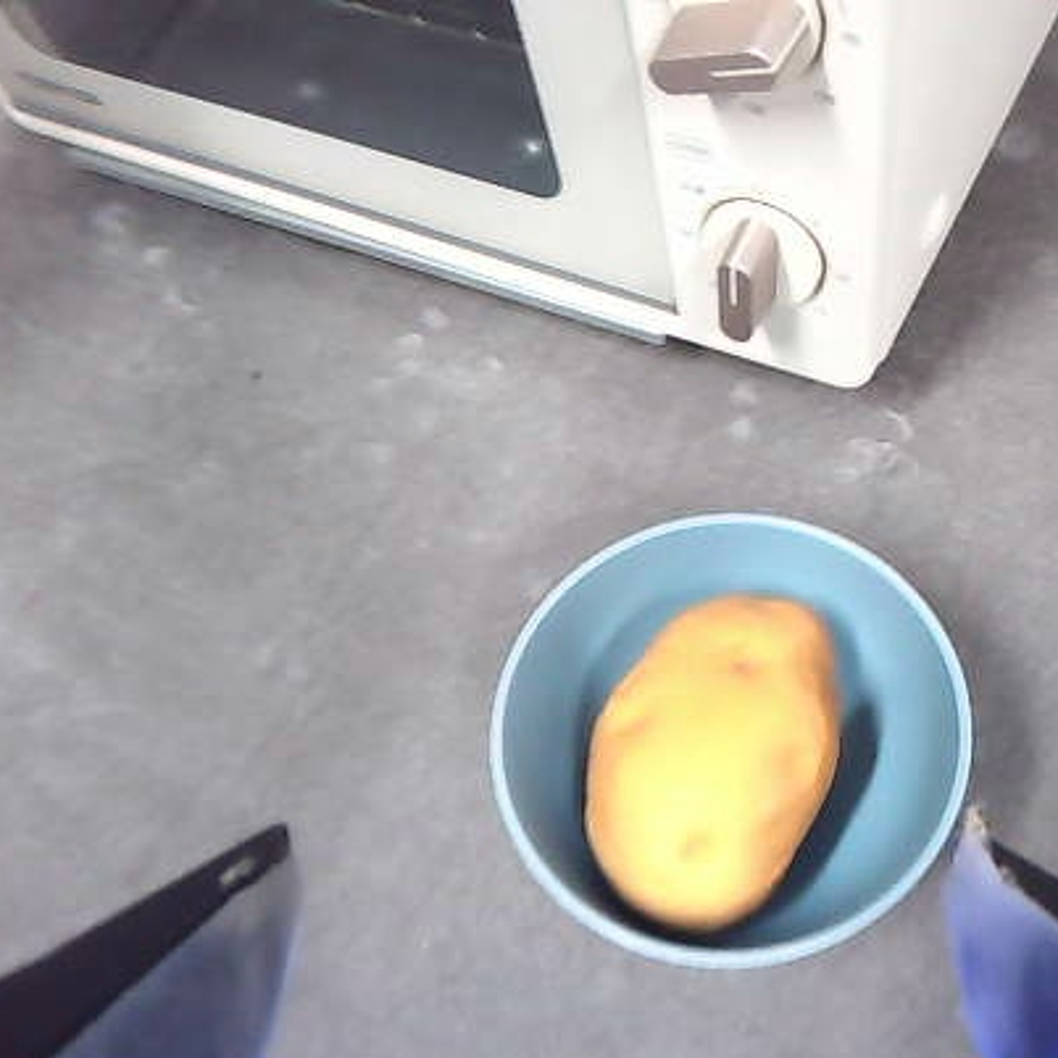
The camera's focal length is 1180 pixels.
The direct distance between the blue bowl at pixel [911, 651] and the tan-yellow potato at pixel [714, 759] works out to 0.064 m.
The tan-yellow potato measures 0.062 m across.
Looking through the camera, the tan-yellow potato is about 0.294 m away.
